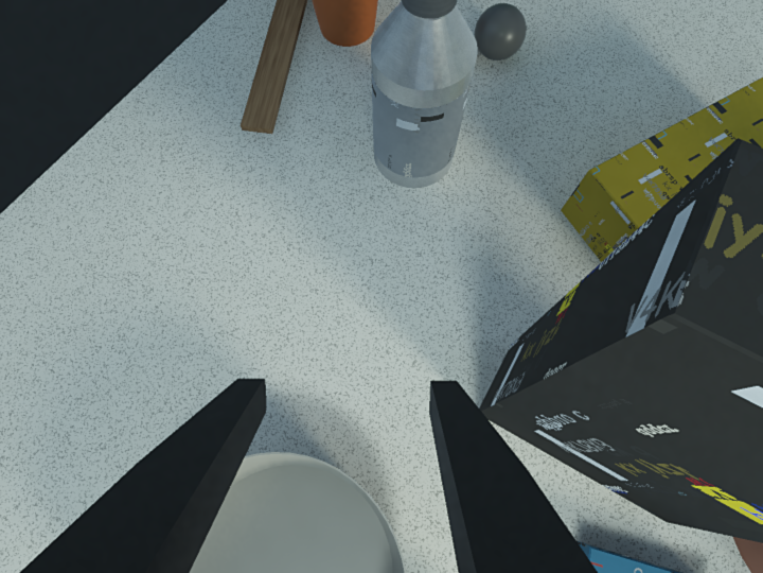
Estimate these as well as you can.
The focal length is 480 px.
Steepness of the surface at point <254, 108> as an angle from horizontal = 0°
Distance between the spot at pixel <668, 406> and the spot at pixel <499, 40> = 335 millimetres
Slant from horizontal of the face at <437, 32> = 58°
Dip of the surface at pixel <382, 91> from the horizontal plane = 90°
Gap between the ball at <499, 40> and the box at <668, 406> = 238 millimetres
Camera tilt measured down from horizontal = 70°
